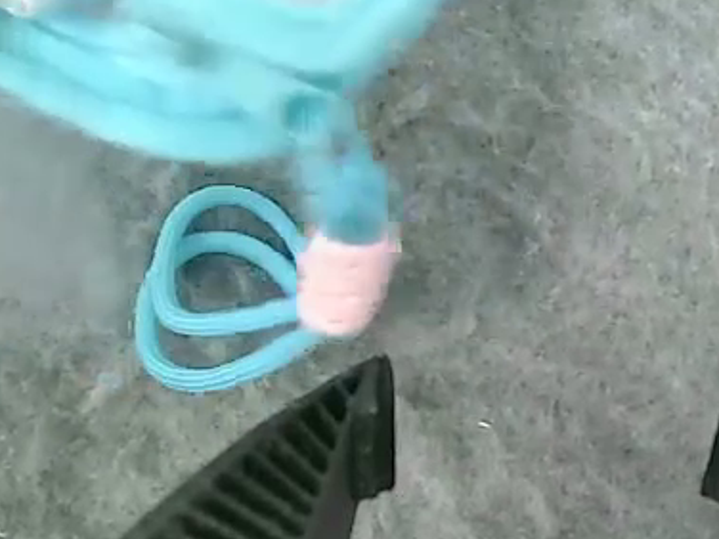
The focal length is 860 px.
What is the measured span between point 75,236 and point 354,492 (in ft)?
0.47

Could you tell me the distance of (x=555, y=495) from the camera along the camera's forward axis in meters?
0.22

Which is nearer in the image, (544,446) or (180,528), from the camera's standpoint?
(180,528)

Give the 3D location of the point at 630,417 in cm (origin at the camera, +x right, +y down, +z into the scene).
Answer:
(7.1, 3.9, 22.3)

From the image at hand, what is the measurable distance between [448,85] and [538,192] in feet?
0.14

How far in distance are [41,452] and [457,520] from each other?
105 mm

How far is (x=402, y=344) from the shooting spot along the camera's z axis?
23.0cm

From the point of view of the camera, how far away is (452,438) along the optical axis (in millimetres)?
223

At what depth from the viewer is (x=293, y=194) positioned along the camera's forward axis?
0.791 ft

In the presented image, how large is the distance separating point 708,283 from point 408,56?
108 mm

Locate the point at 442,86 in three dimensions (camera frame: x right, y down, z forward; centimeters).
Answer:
(2.4, -5.3, 24.7)

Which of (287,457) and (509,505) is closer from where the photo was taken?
(287,457)

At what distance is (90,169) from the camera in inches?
9.63

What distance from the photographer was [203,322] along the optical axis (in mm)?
227

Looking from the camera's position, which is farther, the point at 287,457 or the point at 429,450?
the point at 429,450

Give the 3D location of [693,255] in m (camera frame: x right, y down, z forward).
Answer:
(0.093, -0.004, 0.233)

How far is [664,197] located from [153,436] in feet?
0.50

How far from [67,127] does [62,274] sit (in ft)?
0.14

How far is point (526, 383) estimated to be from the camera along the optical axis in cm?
22.6

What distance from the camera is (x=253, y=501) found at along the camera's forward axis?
0.10 meters

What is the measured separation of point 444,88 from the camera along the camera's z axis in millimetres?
247
